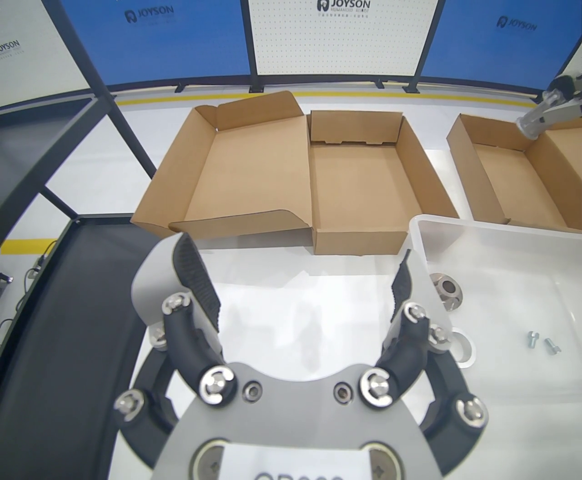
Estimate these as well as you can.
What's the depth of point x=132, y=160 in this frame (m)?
About 1.26m.
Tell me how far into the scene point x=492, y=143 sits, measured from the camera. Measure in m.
About 0.50m.
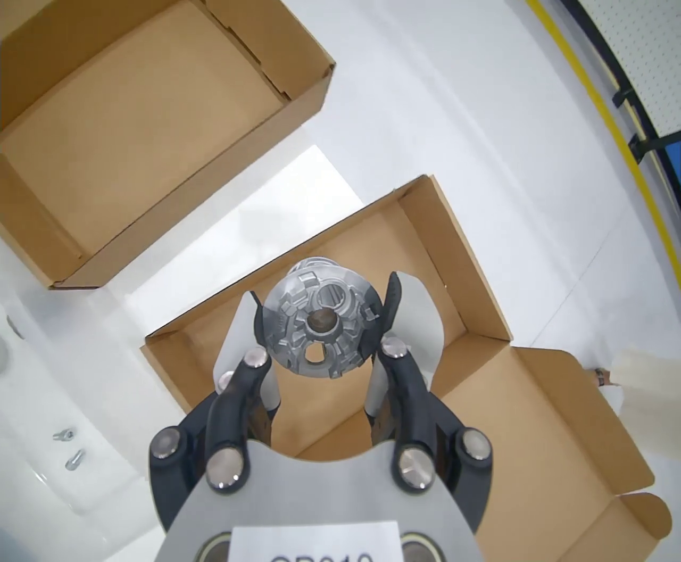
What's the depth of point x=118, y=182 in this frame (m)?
About 0.27m.
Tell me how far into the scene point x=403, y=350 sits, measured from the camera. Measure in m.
About 0.09m.
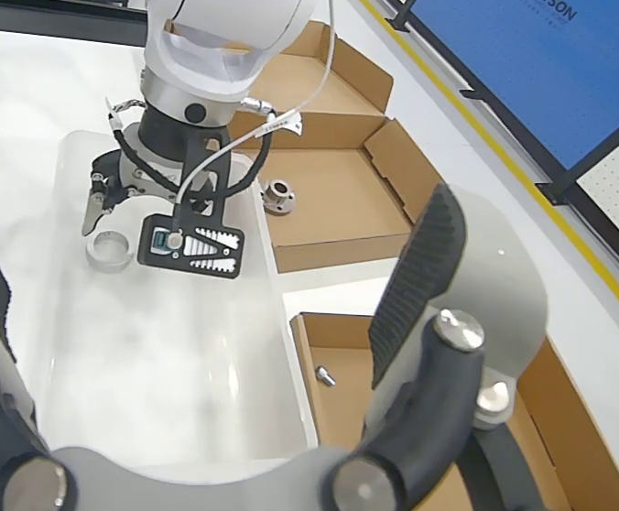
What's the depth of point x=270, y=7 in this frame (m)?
About 0.25m.
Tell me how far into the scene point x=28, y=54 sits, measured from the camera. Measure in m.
About 0.50m.
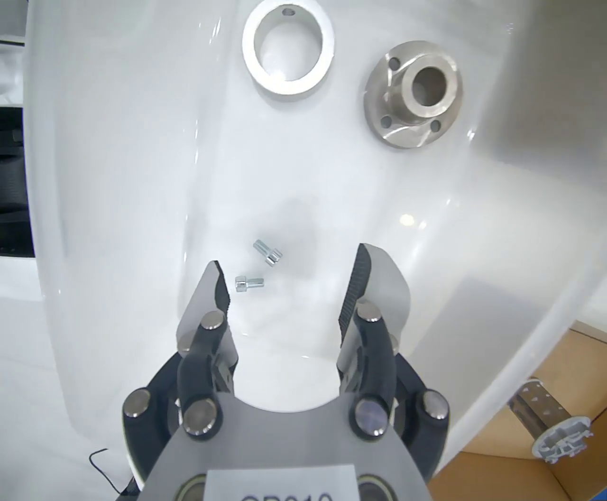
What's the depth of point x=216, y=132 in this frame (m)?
About 0.15m.
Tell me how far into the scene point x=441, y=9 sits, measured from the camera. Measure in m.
About 0.12m.
